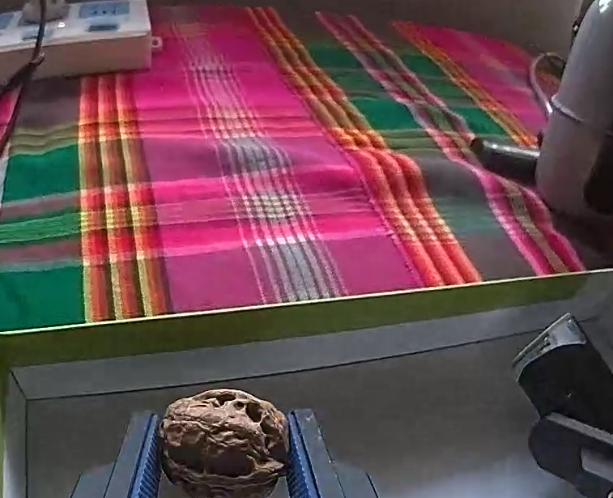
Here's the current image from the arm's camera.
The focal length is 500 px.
Input: Does the surface at (x=555, y=281) fall at a range of less than 8.6 cm from the camera?
Output: no
Input: What's the as-the-crow-flies distance from the surface at (x=428, y=121) to the surface at (x=555, y=281)? In cm, please.
Output: 16 cm
Input: I want to know how far the surface at (x=161, y=427) is from the camera. In cm, please.
Output: 11 cm
Input: For this image, determine the depth of the surface at (x=319, y=205). In cm, please.
Output: 22 cm
Input: I want to know how far the surface at (x=443, y=150) is from the camera. In cm, please.
Output: 28 cm
Input: Say the depth of the surface at (x=428, y=183). In cm, please.
Output: 24 cm
